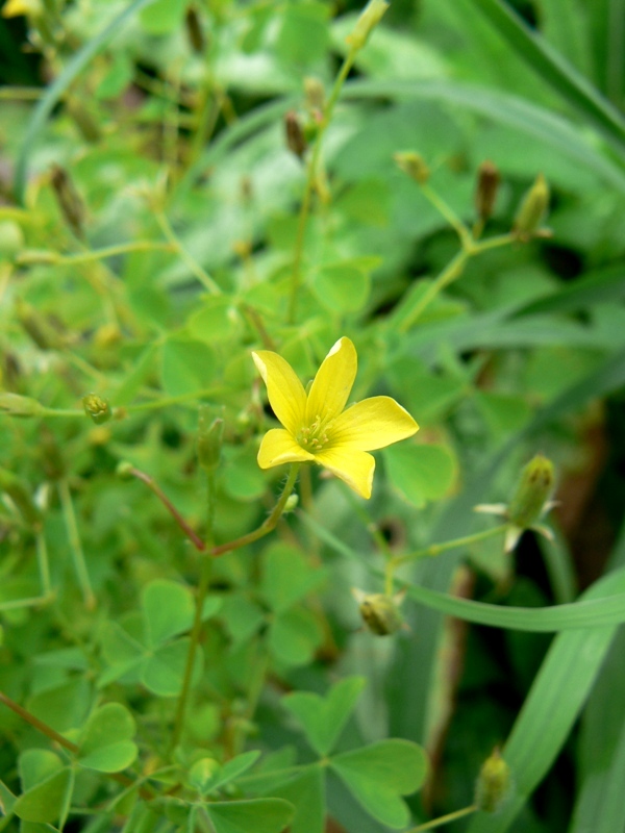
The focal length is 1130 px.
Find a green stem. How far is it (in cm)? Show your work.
Pixel: (313, 178)
Endpoints: (288, 320), (352, 47)
Size in pixels = sqrt((352 - 288)**2 + (320 - 47)**2) = 280 px
Physical size ~ 3.1 cm
Depth = focal length * physical size / size in pixels = 1130 * 3.1 / 280 = 12.5 cm
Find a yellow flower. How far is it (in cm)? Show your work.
Pixel: (327, 418)
Endpoints: (252, 355), (383, 447)
Size in pixels = sqrt((383 - 252)**2 + (447 - 355)**2) = 160 px
Physical size ~ 1.5 cm
Depth = focal length * physical size / size in pixels = 1130 * 1.5 / 160 = 10.6 cm
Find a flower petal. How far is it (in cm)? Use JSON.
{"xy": [332, 382], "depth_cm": 10.6}
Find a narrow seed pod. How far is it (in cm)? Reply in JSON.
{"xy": [531, 493], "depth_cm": 11.9}
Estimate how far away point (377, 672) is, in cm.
16.5
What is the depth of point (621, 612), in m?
0.116
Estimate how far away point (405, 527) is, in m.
0.175
